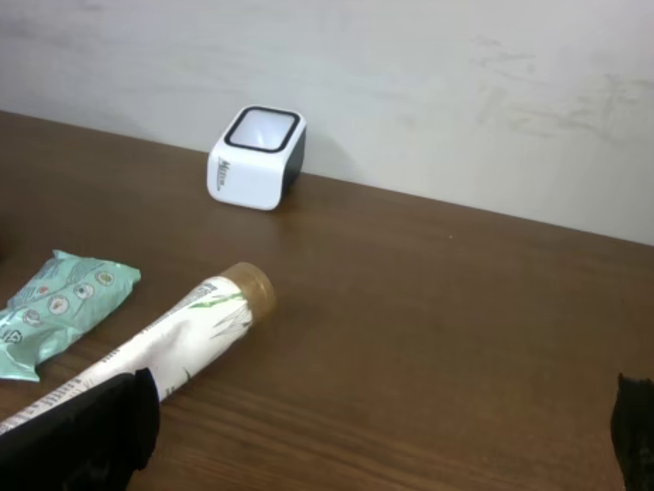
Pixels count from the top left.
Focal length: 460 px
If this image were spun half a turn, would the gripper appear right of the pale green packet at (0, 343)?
No
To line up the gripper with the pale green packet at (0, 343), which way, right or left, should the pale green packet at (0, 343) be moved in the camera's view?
Right
